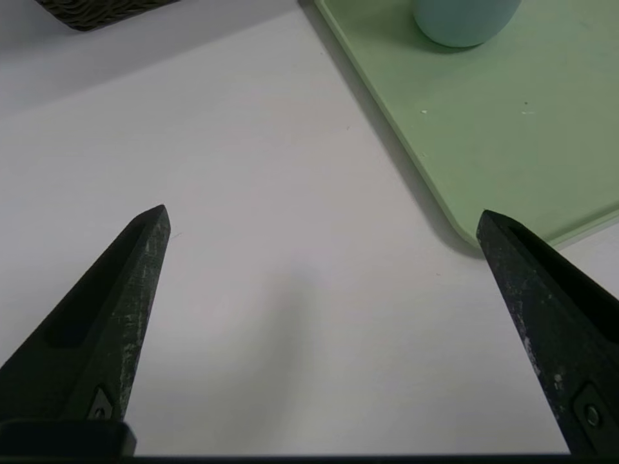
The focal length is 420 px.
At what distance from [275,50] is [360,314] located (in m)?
0.187

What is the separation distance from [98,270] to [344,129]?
20.0cm

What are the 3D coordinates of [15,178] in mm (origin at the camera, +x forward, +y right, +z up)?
(251, -185, 34)

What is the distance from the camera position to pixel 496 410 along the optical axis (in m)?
0.205

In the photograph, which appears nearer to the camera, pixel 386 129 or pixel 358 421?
pixel 358 421

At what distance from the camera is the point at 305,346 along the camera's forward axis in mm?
216

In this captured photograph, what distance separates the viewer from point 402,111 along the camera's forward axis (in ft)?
0.863

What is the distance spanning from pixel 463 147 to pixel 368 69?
8.0cm

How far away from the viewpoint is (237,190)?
24.7cm

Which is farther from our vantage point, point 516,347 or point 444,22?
point 444,22

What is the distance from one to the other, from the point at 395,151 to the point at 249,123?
9.3 centimetres

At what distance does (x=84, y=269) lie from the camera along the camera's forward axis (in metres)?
0.230

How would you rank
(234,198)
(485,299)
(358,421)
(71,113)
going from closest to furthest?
(358,421), (485,299), (234,198), (71,113)

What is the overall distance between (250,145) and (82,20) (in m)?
0.153

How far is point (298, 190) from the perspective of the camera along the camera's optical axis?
9.73 inches

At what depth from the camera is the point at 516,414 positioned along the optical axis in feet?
0.671

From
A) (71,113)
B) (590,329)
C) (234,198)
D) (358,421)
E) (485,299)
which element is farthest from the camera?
(71,113)

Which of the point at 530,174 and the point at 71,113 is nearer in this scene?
the point at 530,174

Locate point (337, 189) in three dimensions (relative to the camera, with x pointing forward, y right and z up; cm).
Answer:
(24.7, 1.6, 2.5)

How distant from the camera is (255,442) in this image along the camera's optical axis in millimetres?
200

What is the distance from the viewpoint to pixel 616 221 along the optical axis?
9.43 inches

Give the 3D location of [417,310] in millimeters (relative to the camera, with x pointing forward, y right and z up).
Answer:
(222, 57, -42)

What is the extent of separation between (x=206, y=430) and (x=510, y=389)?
152mm
